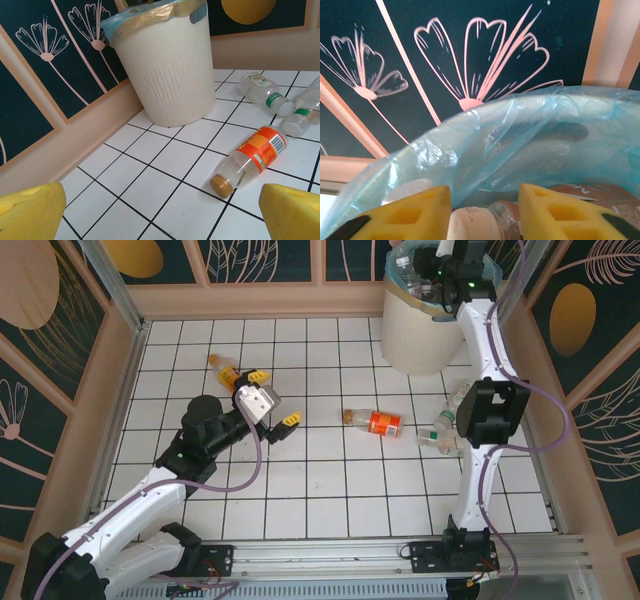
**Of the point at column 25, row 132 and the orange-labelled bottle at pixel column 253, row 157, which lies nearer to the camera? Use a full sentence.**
Of the point at column 25, row 132 and the orange-labelled bottle at pixel column 253, row 157, the one in front from the camera's view is the orange-labelled bottle at pixel column 253, row 157.

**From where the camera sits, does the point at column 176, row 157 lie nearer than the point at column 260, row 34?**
Yes

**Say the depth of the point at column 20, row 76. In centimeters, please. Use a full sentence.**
The distance between the camera and the point at column 20, row 76 comes out to 46 centimeters.

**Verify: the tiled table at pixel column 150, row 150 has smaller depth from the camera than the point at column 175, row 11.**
No

